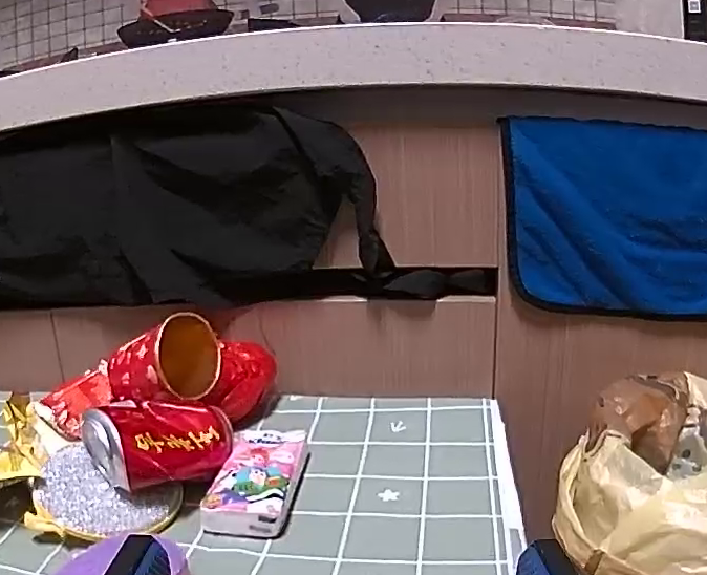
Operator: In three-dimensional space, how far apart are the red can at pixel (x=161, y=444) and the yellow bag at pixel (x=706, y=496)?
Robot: about 36.8 cm
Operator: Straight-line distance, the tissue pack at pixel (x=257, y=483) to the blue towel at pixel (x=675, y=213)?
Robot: about 41.8 cm
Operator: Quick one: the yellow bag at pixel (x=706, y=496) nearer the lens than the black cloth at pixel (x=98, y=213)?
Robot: yep
